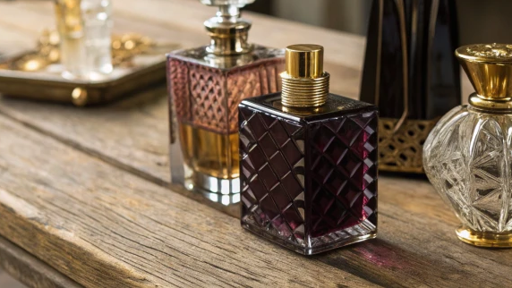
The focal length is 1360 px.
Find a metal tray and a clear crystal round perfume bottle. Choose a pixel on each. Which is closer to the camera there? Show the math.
Metal tray: at (67, 88), depth ≈ 105.5 cm
Clear crystal round perfume bottle: at (493, 149), depth ≈ 74.8 cm
Comparison: 74.8 < 105.5
Closer to the camera: clear crystal round perfume bottle
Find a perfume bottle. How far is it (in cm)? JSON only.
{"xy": [412, 44], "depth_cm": 86.4}
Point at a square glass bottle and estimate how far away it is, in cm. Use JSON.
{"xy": [217, 90], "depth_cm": 84.0}
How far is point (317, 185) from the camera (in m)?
0.75
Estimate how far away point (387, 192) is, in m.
0.86
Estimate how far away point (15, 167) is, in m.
0.91
